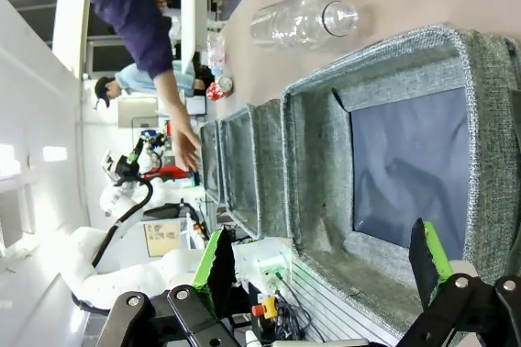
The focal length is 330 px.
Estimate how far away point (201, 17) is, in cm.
191.3
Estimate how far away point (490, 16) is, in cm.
20.5
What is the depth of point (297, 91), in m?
0.40
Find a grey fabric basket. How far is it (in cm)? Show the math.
Pixel: (260, 130)
Edges: (248, 105), (257, 238)
Span in the image = √((257 - 248)² + (238 - 105)²) = 133 px
True span ≈ 22.1 cm
Depth = focal length · true span / span in the image = 330 · 22.1 / 133 = 54.8 cm
